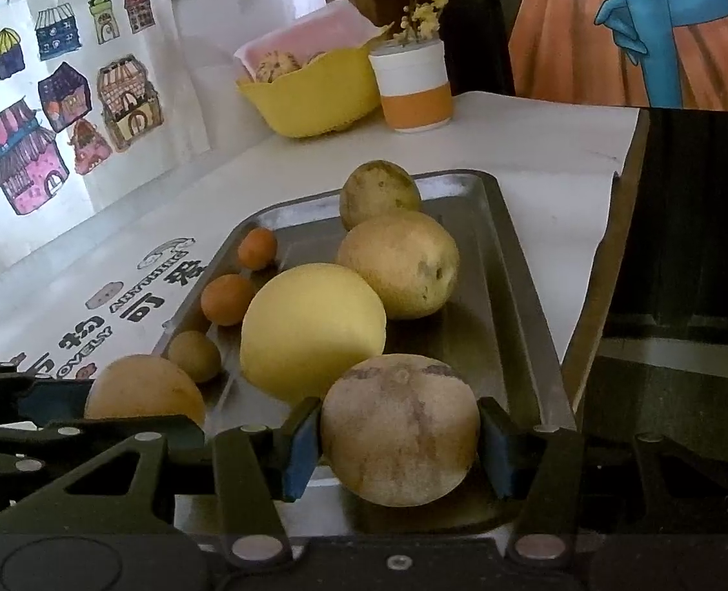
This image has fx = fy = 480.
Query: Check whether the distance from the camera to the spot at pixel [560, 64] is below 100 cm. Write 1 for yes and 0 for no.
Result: 1
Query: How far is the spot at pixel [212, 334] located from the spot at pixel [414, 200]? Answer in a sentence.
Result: From the spot at pixel [212, 334] to the spot at pixel [414, 200] it is 14.5 cm.
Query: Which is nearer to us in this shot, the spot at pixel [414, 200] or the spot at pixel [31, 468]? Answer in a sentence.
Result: The spot at pixel [414, 200] and the spot at pixel [31, 468] differ in depth, and the closer of them is the spot at pixel [31, 468].
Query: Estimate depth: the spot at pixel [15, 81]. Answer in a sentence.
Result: The distance from the camera to the spot at pixel [15, 81] is 35.1 cm.
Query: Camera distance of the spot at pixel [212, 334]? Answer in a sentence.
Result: In this image, the depth of the spot at pixel [212, 334] is roughly 27.6 cm.
